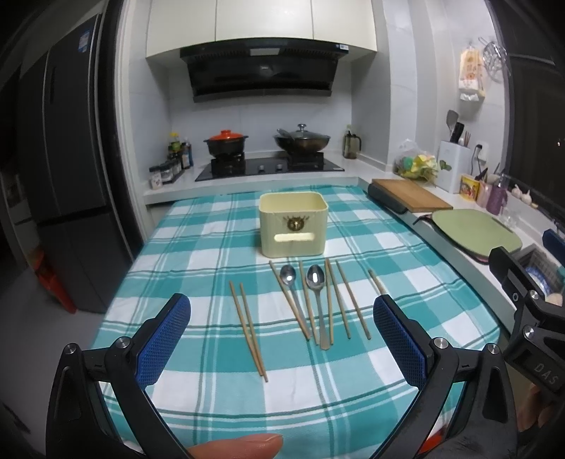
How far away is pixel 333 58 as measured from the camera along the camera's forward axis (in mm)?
931

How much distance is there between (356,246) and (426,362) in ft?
1.73

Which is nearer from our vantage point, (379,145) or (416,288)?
(416,288)

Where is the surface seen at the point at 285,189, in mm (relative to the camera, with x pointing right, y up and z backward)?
(19, 191, -933)

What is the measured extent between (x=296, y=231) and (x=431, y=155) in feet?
2.76

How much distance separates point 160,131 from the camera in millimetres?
1023

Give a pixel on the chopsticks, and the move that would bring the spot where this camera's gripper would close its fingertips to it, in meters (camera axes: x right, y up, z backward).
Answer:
(252, 326), offset (-0.049, -0.126, -0.223)

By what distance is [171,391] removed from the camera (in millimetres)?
231

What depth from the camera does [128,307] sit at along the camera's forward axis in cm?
36.9

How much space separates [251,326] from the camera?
0.35 m

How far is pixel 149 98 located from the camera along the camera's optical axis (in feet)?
2.73

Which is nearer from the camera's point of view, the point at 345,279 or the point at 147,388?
the point at 147,388

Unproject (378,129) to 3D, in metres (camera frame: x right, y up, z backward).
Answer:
(0.552, 0.593, -1.045)

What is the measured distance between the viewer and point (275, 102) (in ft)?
4.06

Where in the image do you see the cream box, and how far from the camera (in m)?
(292, 230), 0.492 m

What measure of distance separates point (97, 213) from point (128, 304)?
2.428 feet

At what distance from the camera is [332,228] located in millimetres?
651

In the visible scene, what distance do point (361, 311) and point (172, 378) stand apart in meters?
0.35
